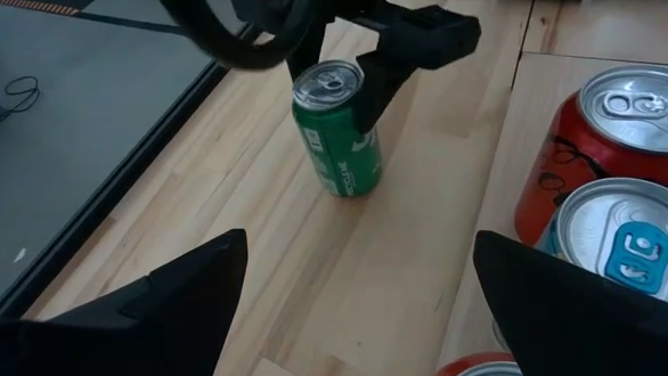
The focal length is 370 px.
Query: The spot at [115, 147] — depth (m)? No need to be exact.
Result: Roughly 1.8 m.
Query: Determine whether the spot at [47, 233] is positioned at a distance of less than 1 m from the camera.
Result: no
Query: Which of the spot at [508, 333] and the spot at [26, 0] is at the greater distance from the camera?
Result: The spot at [26, 0] is farther.
